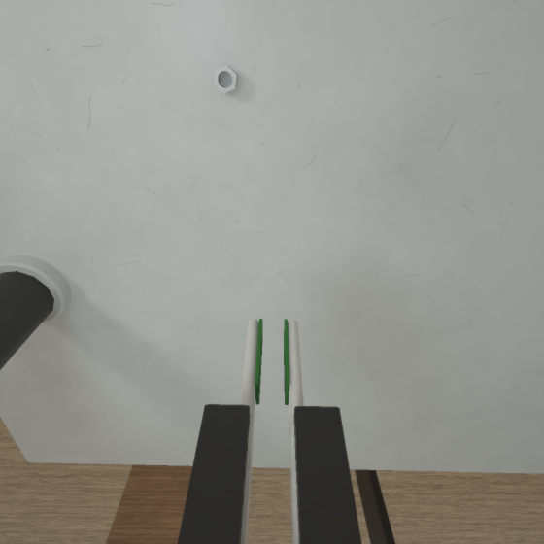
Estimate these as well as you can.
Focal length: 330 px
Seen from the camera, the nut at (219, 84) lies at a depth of 28.8 centimeters.
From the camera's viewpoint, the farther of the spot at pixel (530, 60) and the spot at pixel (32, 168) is the spot at pixel (32, 168).
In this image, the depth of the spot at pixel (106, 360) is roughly 48.0 centimeters.
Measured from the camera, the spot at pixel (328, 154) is 33.1 centimeters away.
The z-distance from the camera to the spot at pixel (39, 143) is 32.2 centimeters.
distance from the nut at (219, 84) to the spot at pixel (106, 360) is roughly 40.4 centimeters
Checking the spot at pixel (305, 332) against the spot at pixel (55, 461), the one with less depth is the spot at pixel (305, 332).
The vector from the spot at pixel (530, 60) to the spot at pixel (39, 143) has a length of 46.4 centimeters.
